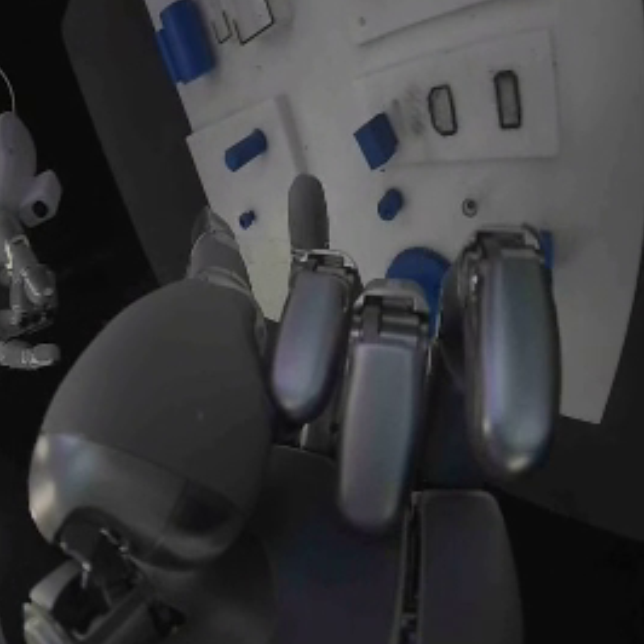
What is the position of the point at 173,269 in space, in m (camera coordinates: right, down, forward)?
(-0.283, -0.076, 0.586)

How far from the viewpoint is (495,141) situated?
16.1 cm

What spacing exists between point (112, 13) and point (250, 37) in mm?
298

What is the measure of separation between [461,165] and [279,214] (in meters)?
0.164

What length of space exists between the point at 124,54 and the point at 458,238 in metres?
0.442

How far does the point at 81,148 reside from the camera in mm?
837

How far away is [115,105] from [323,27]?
424mm

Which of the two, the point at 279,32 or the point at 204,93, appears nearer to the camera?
the point at 279,32

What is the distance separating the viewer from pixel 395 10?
0.148 meters

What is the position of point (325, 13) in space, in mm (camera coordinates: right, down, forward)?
(11, -157, 177)

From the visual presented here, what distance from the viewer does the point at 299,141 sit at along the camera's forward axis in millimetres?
248

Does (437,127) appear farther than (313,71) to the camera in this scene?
No

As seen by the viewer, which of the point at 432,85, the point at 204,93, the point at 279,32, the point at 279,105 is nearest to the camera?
the point at 432,85

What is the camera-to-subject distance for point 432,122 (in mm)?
176

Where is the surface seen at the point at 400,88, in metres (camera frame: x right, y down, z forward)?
(0.051, -0.106, 0.174)

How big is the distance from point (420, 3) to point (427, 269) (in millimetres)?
138

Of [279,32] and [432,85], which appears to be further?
[279,32]

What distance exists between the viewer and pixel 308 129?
9.38 inches

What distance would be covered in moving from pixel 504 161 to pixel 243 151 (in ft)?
0.599

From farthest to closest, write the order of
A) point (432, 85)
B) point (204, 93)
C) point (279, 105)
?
point (204, 93) → point (279, 105) → point (432, 85)

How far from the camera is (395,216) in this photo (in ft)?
0.782

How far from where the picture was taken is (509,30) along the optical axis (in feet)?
0.424

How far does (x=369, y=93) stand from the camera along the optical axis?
0.614 feet
